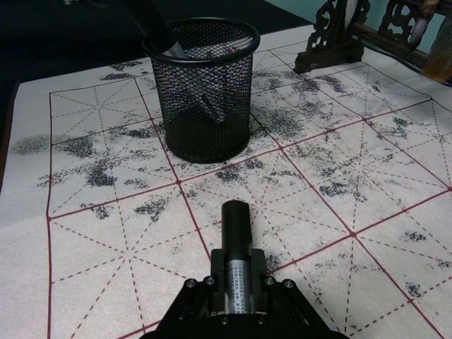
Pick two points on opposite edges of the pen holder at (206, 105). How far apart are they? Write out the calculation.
Actual span ≈ 12.9 cm
Edges: (201, 18), (201, 162)
Span in pixels = 162 - 18 = 144 px
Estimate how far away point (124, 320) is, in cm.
16.4
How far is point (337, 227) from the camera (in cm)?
20.6
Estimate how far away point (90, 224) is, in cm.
21.1
